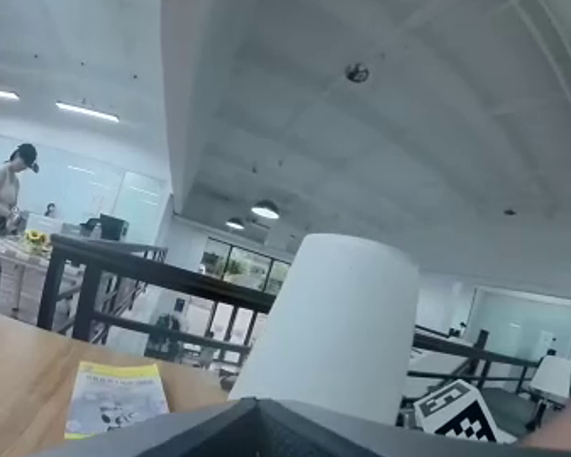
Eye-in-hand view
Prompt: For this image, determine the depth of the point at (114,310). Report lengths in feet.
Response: 6

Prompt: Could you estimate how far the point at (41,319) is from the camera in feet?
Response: 2

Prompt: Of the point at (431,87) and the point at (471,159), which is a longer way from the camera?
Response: point at (471,159)

